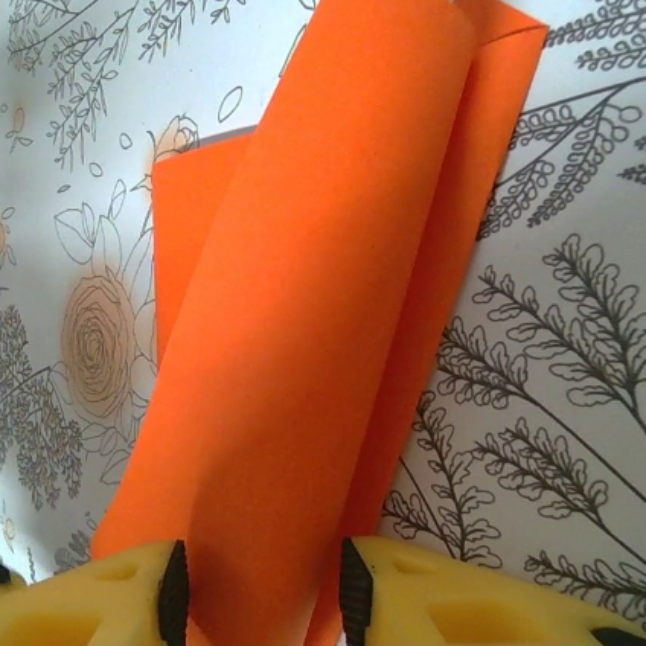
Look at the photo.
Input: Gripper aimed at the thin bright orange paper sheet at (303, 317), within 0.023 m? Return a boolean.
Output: false
